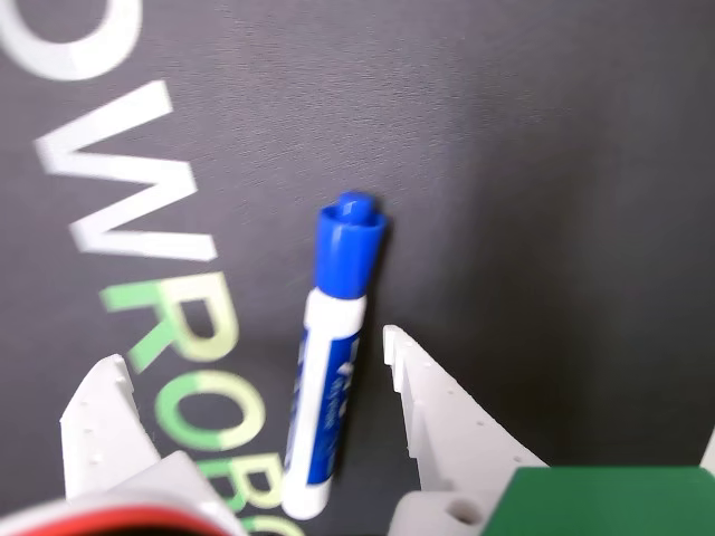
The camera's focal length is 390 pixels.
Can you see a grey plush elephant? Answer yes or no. no
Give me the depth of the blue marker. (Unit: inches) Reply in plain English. Close to 4.7 inches.
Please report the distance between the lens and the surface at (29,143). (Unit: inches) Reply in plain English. Its depth is about 4.2 inches.
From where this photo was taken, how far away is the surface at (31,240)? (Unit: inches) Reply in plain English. The depth is 4.6 inches.
